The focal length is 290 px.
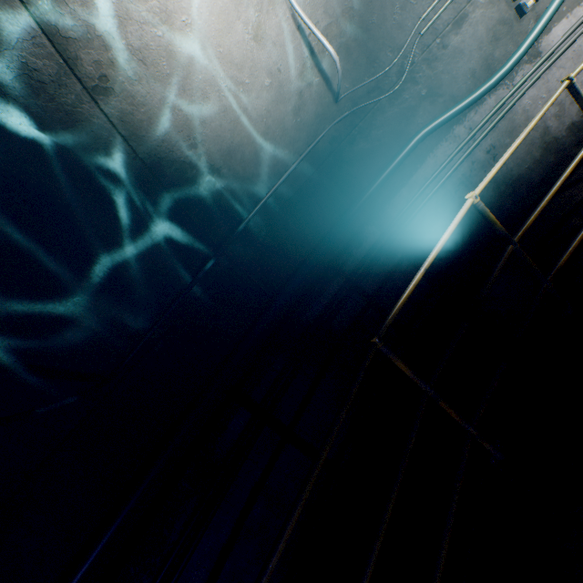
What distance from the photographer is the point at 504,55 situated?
354 cm

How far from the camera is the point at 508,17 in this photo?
11.3ft

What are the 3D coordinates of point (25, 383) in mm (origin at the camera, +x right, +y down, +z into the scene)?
(-1677, 584, 1841)

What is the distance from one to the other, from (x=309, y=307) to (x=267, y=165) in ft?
5.02

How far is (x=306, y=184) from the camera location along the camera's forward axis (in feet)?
10.5

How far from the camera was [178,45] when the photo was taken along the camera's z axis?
2027 millimetres

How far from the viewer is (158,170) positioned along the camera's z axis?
2305mm

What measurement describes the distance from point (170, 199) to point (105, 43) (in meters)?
1.01

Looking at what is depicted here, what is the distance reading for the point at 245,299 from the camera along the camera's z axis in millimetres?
2906

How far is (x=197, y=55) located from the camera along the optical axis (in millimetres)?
2156

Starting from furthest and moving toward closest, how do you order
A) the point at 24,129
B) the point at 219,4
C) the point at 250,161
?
1. the point at 250,161
2. the point at 219,4
3. the point at 24,129

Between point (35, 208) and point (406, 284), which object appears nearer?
point (35, 208)

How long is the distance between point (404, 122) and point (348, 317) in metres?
2.43

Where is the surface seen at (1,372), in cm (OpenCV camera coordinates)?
(-175, 49, 176)

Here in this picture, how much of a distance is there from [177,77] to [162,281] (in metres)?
1.53

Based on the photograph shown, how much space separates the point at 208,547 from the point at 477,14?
5990 millimetres

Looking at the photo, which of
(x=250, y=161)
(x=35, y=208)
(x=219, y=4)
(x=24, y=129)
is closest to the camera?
(x=24, y=129)

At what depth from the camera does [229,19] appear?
2.21 m

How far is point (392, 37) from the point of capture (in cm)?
321

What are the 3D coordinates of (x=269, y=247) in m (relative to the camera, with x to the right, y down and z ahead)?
(-0.23, -0.46, 3.05)

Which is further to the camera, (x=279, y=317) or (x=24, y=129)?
(x=279, y=317)

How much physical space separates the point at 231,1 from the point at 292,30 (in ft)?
2.16

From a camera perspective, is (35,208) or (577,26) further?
(577,26)
